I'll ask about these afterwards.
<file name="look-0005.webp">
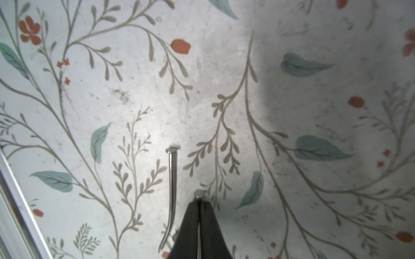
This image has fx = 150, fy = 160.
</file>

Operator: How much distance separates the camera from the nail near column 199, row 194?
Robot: 0.094 m
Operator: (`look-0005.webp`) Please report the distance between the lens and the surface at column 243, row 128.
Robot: 0.086 m
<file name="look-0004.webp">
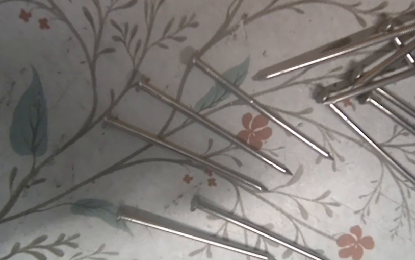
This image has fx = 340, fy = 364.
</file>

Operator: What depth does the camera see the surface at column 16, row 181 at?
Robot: 0.138 m
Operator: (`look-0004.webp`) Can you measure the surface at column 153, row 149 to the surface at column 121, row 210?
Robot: 0.027 m
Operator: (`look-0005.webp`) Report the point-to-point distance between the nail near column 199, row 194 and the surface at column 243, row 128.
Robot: 0.049 m
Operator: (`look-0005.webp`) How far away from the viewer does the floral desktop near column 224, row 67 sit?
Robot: 0.082 m
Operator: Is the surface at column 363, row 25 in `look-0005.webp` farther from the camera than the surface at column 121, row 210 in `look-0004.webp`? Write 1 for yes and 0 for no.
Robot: 0
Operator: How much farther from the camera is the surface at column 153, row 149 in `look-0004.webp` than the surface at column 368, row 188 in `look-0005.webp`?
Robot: 0.058 m
